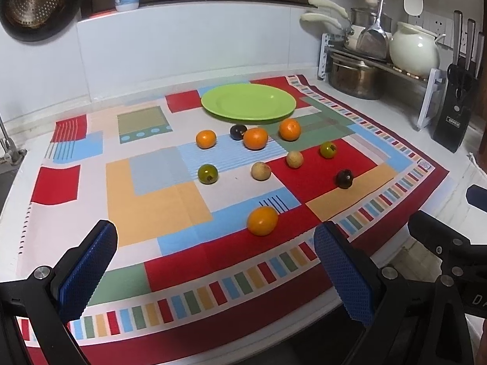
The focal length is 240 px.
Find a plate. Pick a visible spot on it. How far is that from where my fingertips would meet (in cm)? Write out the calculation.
Where the fingertips would meet: at (215, 216), depth ≈ 13.1 cm
Plate: at (238, 101), depth ≈ 57.2 cm
Forward = object depth - fingertip depth = 57.2 - 13.1 = 44.1 cm
Right of the fingertips ≈ 5.7 cm
Down from the fingertips ≈ -16.2 cm
Straight-line distance = √(forward² + right² + down²) = √(44.1² + 5.7² + (-16.2)²) = 47.3 cm
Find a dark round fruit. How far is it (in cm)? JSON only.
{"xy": [236, 131], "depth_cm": 41.8}
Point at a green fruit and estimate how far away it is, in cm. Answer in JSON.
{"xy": [208, 173], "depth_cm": 32.5}
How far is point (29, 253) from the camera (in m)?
0.211
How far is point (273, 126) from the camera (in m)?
0.470
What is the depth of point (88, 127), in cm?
50.1
